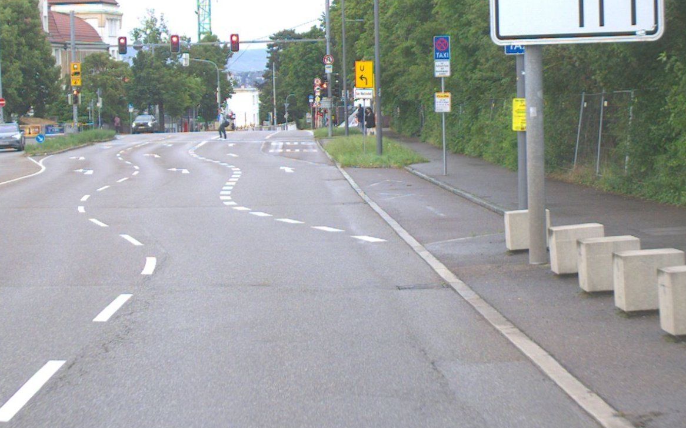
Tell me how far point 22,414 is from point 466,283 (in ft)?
32.6

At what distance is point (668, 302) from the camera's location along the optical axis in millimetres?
16070

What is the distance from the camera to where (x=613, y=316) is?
15.9 metres

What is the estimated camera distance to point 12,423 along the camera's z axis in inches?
418

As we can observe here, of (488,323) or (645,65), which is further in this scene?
(645,65)

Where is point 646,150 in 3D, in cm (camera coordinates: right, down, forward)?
(604, -125, 4032)

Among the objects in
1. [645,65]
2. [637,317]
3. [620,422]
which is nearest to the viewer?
[620,422]

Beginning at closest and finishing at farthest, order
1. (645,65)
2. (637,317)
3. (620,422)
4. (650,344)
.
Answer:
(620,422) → (650,344) → (637,317) → (645,65)

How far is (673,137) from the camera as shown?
36.8 metres

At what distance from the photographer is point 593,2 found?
21.5 m

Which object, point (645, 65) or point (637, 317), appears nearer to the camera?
point (637, 317)

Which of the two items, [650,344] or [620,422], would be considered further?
[650,344]

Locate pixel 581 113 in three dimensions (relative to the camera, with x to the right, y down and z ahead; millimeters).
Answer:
(5766, -2423, 48840)

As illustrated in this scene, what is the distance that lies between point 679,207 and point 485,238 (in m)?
4.93

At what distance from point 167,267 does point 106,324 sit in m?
6.84

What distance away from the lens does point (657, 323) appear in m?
15.2

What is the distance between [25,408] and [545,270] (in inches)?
411

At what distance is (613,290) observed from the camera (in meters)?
18.1

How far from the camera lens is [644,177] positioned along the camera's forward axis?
39.0 m

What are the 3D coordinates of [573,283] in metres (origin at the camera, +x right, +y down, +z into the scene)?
(2.20, 0.66, 19.28)

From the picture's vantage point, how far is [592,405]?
11.5m

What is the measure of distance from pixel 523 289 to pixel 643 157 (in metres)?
22.1

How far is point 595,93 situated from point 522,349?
1346 inches
